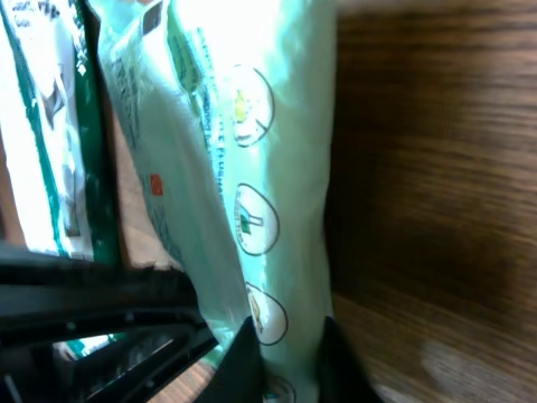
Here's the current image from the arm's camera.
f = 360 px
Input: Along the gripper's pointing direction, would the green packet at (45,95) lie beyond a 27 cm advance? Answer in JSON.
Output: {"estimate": false}
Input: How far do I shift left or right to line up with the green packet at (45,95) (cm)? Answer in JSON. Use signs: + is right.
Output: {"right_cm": -12.3}
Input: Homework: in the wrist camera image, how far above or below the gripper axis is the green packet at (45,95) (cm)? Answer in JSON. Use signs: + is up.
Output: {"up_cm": 4.4}
